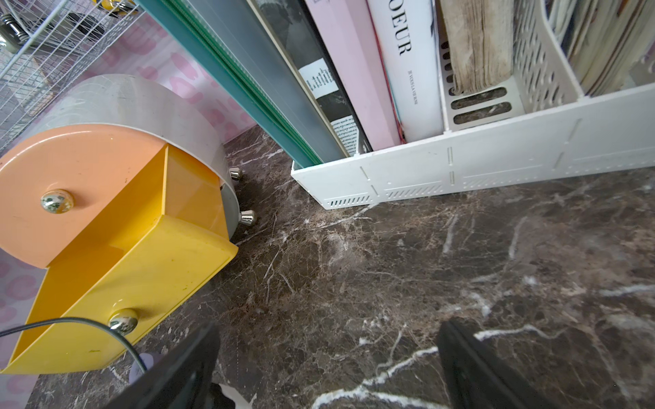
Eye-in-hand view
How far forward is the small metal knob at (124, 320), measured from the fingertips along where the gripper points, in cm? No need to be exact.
8 cm

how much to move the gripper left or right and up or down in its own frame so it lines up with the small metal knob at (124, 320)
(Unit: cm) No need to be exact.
19 cm to the left, then 10 cm down

